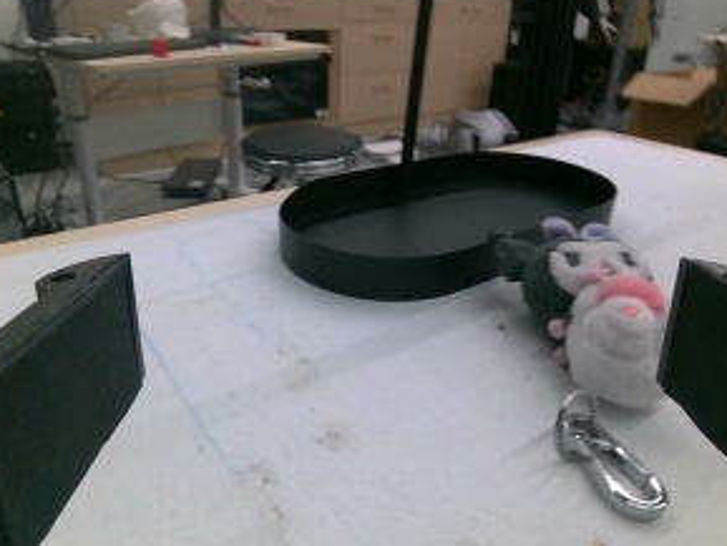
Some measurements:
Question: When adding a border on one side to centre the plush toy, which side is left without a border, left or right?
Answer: left

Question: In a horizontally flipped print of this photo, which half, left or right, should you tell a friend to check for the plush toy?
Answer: left

